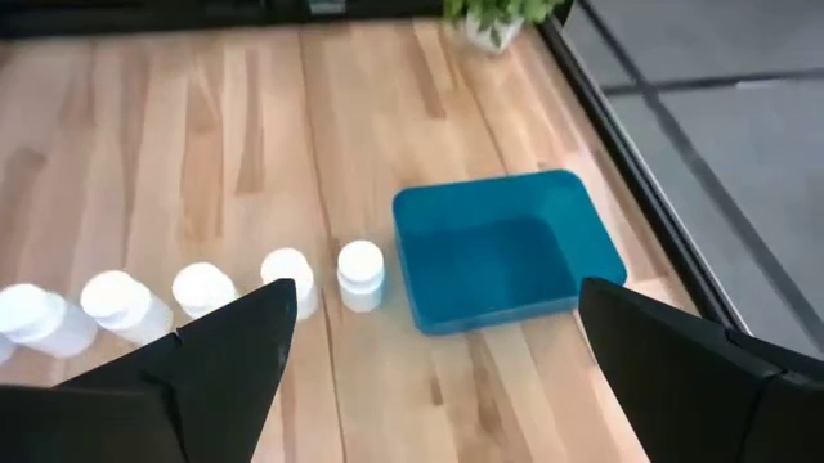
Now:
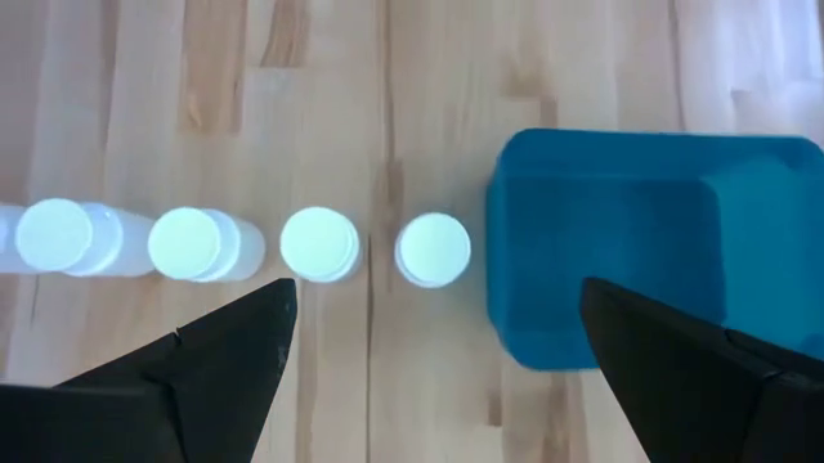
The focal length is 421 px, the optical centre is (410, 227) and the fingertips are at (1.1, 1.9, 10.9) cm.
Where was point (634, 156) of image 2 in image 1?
[480, 200]
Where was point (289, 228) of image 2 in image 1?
[264, 270]
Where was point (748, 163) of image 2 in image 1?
[551, 194]
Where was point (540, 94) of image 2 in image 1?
[419, 184]
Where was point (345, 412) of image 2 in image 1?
[321, 417]
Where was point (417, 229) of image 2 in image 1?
[350, 250]
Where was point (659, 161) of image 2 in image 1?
[499, 202]
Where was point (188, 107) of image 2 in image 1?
[185, 228]
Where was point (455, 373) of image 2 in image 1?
[400, 371]
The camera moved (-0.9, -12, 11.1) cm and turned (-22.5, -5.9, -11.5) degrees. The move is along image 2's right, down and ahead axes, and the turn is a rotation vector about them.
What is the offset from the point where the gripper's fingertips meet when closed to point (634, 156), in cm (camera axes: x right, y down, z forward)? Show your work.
Match in image 1: (480, 200)
Lens distortion: small
Without the rotation = (480, 200) rotated by (22.5, 5.9, 11.5) degrees = (558, 40)
Disparity in y = 40 - 156 = -116 px
Pixels from centre = 40 - 227 = -187 px
Depth = (focal length × move down - pixels from centre × move ahead) / disparity = (421 × (-12) - (-187) × 11.1) / (-116) = (-5052 - (-2075.7)) / (-116) = -2976.3 / (-116) = 25.7 cm
Right of the camera ≈ 13.9 cm
Down from the camera ≈ -4.4 cm
Offset = (right, down, depth) - fingertips = (13.9, -4.4, 25.7) - (1.1, 1.9, 10.9) = (12.8, -6.3, 14.8) cm
Would the fingertips close on that exact spot? no
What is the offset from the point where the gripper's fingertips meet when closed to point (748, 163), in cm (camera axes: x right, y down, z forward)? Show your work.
Match in image 1: (551, 194)
Lens distortion: small
Without the rotation = (551, 194) rotated by (22.5, 5.9, 11.5) degrees = (642, 48)
Disparity in y = 48 - 163 = -115 px
Pixels from centre = 48 - 227 = -179 px
Depth = (focal length × move down - pixels from centre × move ahead) / disparity = (421 × (-12) - (-179) × 11.1) / (-115) = (-5052 - (-1986.9)) / (-115) = -3065.1 / (-115) = 26.7 cm
Right of the camera ≈ 21.8 cm
Down from the camera ≈ -4.1 cm
Offset = (right, down, depth) - fingertips = (21.8, -4.1, 26.7) - (1.1, 1.9, 10.9) = (20.7, -6.0, 15.8) cm
Would the fingertips close on that exact spot? no
